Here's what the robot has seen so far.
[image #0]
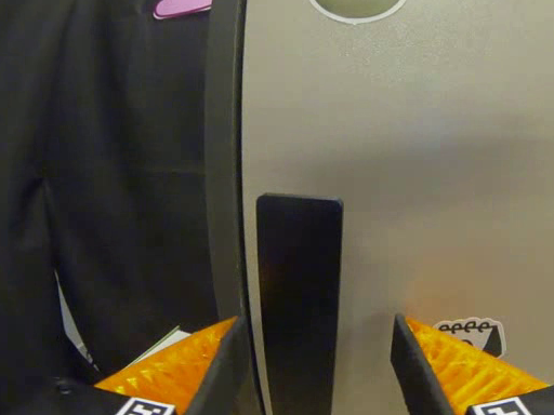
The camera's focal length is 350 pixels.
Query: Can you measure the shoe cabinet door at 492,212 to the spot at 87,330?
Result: 41 inches
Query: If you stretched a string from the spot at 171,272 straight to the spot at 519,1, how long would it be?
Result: 30 inches
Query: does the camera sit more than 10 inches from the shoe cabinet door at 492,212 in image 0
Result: No
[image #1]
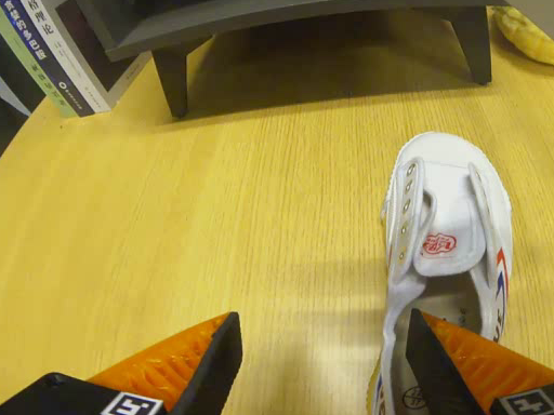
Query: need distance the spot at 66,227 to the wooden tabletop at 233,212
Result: 8 inches
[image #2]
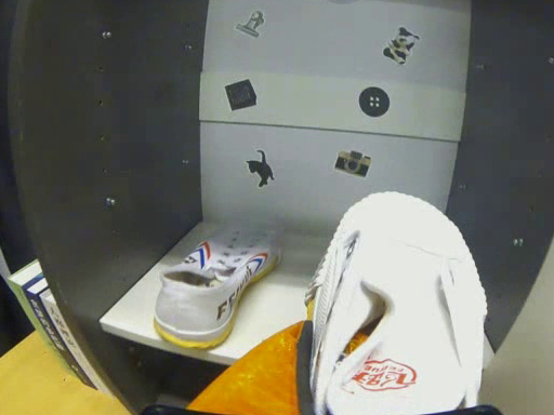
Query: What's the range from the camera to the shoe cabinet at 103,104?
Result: 10 inches
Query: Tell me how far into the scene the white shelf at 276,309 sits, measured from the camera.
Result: 12 inches
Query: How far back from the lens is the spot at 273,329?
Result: 11 inches
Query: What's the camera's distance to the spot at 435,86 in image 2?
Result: 15 inches
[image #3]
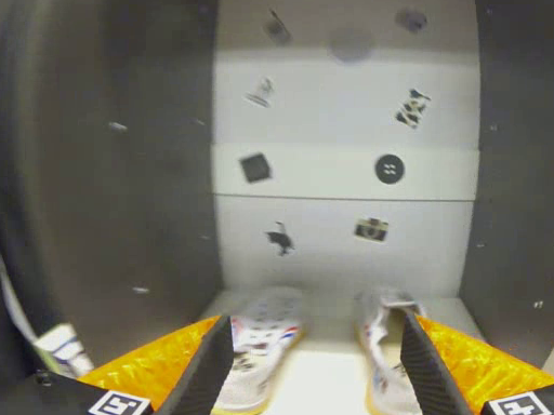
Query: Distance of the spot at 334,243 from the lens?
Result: 18 inches
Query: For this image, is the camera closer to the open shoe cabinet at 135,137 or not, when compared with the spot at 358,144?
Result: Yes
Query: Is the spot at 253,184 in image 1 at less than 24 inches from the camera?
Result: Yes
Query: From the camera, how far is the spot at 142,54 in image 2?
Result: 12 inches
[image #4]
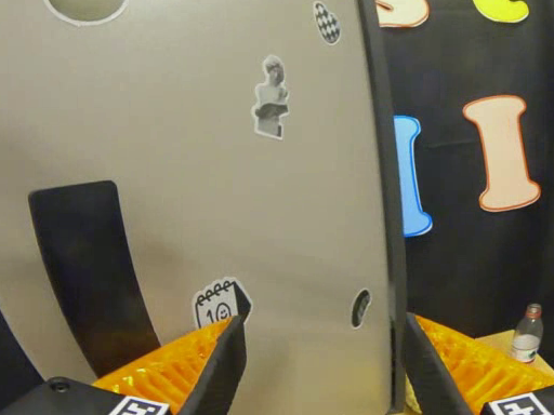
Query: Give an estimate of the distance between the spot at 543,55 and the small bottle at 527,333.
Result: 27 inches
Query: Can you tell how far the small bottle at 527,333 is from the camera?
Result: 18 inches
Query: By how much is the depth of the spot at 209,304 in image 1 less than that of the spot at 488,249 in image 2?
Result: 2 inches
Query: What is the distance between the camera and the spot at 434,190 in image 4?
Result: 27 inches
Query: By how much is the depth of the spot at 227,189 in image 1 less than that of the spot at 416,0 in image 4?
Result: 12 inches
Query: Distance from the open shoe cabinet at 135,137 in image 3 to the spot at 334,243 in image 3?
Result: 12 inches
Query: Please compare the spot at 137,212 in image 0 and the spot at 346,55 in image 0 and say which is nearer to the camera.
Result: The spot at 346,55 in image 0
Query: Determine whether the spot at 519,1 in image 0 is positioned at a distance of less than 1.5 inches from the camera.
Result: No
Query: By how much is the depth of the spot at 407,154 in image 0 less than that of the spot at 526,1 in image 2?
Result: 3 inches
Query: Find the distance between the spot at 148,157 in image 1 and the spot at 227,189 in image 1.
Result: 5 inches
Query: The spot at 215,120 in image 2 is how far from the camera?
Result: 18 inches
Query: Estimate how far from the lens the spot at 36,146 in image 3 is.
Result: 7 inches
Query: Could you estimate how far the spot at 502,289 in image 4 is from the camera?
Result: 27 inches
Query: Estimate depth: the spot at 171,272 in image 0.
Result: 28 inches
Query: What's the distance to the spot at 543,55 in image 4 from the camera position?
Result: 22 inches
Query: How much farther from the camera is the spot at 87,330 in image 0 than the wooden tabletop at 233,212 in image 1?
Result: 22 inches
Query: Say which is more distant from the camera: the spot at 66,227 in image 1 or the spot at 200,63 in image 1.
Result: The spot at 200,63 in image 1
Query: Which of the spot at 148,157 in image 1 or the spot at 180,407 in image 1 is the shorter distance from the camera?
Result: The spot at 180,407 in image 1
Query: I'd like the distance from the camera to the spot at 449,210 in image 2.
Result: 17 inches
